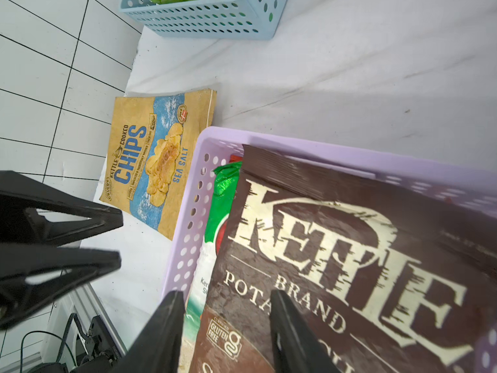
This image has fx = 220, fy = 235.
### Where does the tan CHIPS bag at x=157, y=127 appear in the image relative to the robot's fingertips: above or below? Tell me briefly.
The tan CHIPS bag at x=157, y=127 appears above the robot's fingertips in the image.

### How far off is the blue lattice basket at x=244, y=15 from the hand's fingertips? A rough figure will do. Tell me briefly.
The blue lattice basket is 0.28 meters away.

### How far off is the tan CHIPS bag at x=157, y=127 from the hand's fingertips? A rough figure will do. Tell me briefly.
The tan CHIPS bag is 0.35 meters away.

